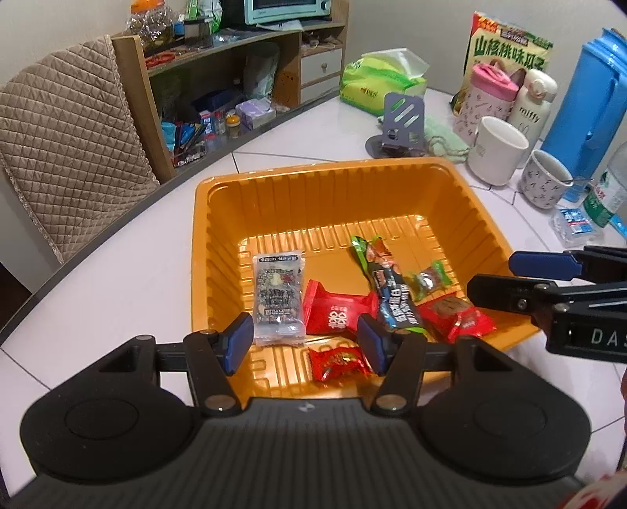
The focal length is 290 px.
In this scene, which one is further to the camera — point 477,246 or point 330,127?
point 330,127

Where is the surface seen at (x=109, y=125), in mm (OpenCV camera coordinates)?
(-578, -359, 662)

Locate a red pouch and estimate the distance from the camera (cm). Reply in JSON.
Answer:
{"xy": [336, 313], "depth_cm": 23.0}

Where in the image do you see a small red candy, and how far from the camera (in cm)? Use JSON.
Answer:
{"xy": [338, 364], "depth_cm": 20.2}

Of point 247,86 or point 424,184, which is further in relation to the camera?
point 247,86

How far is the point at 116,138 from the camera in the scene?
27.63 inches

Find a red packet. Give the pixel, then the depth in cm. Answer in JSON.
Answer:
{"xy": [456, 317], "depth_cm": 21.0}

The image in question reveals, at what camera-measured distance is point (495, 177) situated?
369 mm

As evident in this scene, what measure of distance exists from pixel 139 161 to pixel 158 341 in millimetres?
783

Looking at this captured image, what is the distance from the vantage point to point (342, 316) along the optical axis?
8.99 inches

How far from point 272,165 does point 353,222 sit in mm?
146

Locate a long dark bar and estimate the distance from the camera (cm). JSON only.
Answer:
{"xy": [386, 289], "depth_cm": 24.9}

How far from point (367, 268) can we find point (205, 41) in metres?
0.821

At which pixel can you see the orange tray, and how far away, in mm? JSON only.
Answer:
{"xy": [463, 188], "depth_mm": 272}

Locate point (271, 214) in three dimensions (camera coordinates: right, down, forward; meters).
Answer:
(-0.035, -0.034, 0.297)

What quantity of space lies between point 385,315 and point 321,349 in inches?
2.37

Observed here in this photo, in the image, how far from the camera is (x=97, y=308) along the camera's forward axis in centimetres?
24.8

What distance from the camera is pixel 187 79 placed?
38.65 inches

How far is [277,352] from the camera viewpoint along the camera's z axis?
0.765 ft

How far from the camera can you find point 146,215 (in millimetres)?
329

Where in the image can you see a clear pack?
[278,301]

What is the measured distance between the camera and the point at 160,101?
3.030 ft

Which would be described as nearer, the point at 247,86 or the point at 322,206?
the point at 322,206
